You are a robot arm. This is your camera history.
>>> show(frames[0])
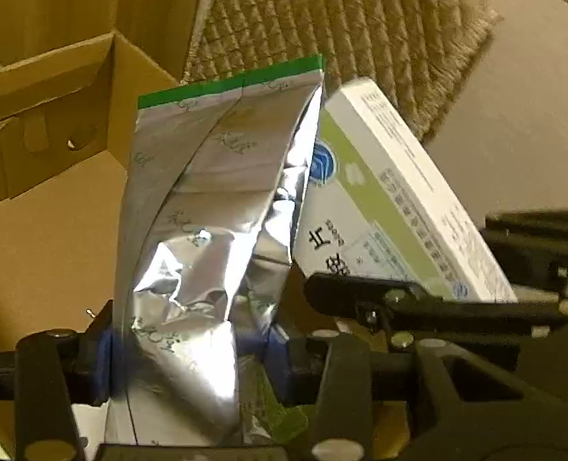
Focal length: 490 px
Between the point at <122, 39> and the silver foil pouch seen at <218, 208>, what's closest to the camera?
the silver foil pouch seen at <218, 208>

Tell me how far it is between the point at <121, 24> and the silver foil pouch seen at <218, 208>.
752 millimetres

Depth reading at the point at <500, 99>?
634 millimetres

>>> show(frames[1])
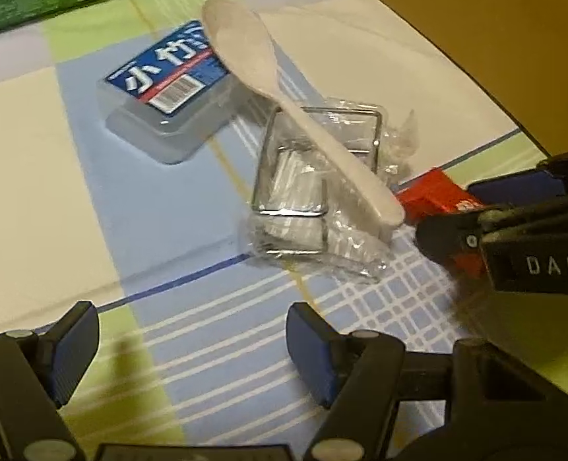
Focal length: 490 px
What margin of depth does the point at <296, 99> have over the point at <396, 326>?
74 millimetres

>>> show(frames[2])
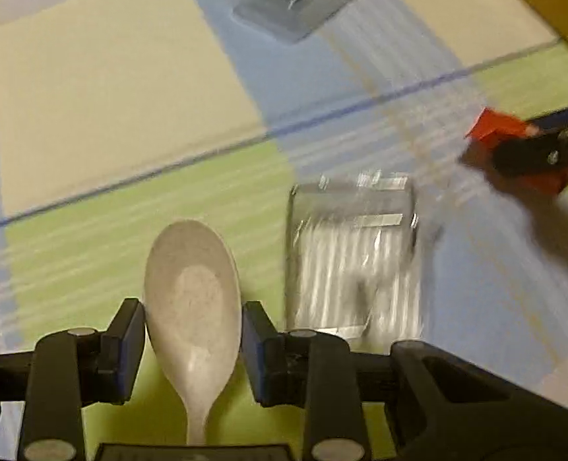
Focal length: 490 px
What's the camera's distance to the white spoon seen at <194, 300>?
157 millimetres

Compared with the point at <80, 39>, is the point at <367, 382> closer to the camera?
yep

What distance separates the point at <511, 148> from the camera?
224 millimetres

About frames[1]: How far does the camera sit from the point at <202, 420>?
176 millimetres

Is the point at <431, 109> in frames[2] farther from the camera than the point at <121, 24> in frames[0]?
nope

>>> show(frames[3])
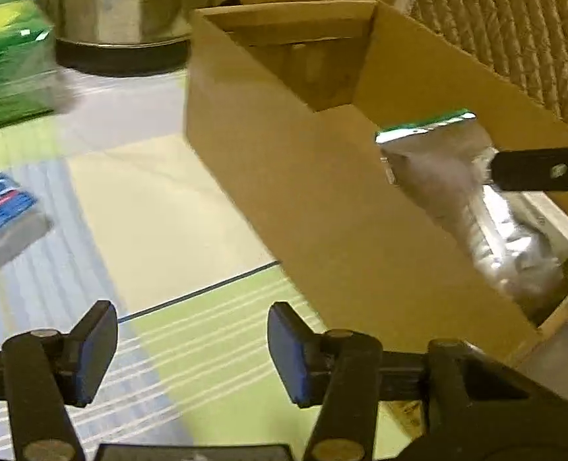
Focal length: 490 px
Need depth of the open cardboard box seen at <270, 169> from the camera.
333 millimetres

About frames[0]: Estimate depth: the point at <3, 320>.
309 millimetres

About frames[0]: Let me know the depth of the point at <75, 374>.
95 millimetres

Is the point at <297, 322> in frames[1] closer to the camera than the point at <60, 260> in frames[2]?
yep

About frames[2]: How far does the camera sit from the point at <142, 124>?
255 millimetres

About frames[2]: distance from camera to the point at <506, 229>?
241 millimetres

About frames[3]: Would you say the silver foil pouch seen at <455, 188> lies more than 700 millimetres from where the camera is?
nope

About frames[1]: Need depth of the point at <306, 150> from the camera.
219 millimetres

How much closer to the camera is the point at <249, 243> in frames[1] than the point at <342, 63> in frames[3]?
268 millimetres

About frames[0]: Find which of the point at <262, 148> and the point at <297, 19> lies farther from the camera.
the point at <297, 19>

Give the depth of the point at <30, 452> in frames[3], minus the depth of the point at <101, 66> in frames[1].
-223 millimetres

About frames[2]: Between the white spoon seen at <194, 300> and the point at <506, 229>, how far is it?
170 millimetres

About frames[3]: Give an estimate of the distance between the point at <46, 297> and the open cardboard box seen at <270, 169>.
175 millimetres

